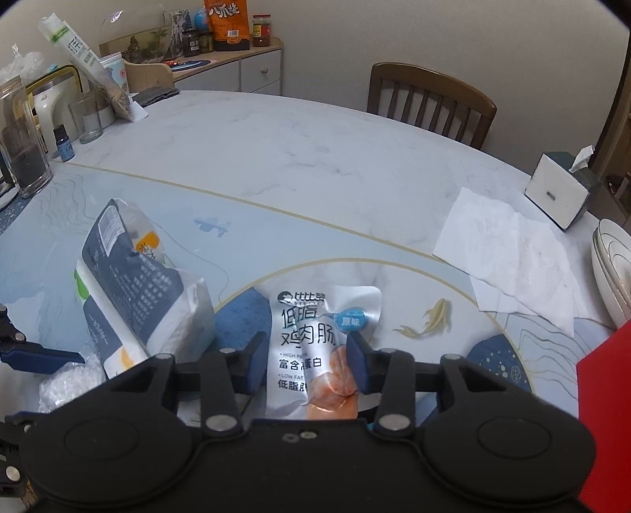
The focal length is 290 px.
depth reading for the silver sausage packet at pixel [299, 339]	6.1 in
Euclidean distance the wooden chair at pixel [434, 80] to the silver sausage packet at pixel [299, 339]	40.2 in
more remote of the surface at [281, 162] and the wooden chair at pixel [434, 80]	The wooden chair at pixel [434, 80]
